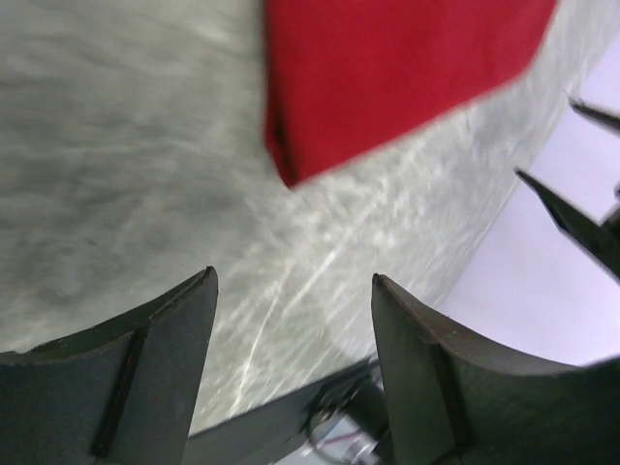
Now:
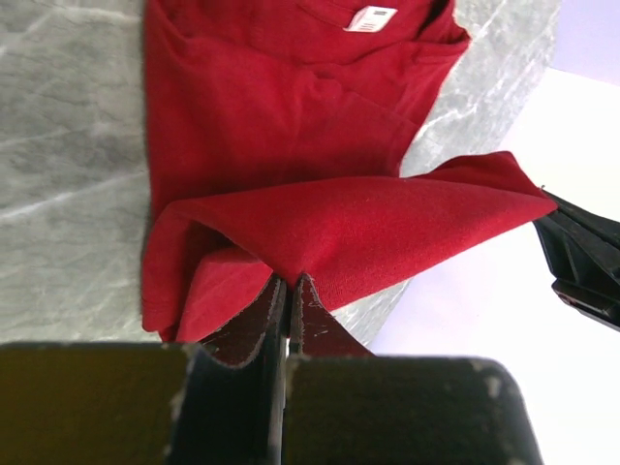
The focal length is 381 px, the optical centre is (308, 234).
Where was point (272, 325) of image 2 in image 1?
on the gripper
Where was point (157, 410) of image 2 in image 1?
on the gripper
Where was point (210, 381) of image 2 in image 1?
on the gripper
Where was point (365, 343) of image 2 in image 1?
[442, 296]
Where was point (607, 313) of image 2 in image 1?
out of view
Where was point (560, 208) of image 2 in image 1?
out of view
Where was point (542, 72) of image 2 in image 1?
out of view
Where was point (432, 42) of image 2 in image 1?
out of view
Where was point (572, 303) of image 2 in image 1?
out of view
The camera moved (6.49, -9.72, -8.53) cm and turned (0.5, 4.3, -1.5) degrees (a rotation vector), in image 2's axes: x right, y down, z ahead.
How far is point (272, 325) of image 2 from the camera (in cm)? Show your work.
Same point in image 1: it moves with the camera, so can't triangulate
Estimated depth: about 9.2 cm
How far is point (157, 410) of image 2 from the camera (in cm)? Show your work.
Same point in image 1: it moves with the camera, so can't triangulate
Estimated depth: about 3.1 cm
